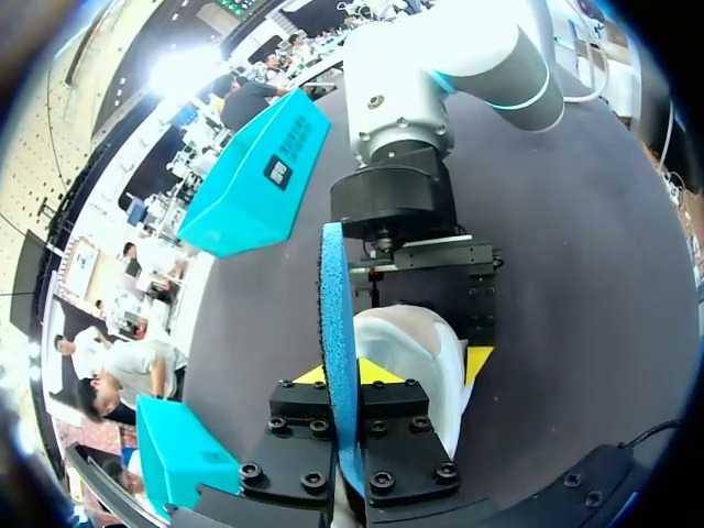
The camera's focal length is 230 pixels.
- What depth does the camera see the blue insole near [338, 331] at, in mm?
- ~61 mm
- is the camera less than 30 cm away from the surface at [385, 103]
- yes
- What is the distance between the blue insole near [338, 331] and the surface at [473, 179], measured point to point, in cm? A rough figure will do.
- ~27 cm
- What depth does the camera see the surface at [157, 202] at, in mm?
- ~3531 mm
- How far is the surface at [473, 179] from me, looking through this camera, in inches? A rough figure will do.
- ~10 in
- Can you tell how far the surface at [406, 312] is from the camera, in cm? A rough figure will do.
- ~12 cm
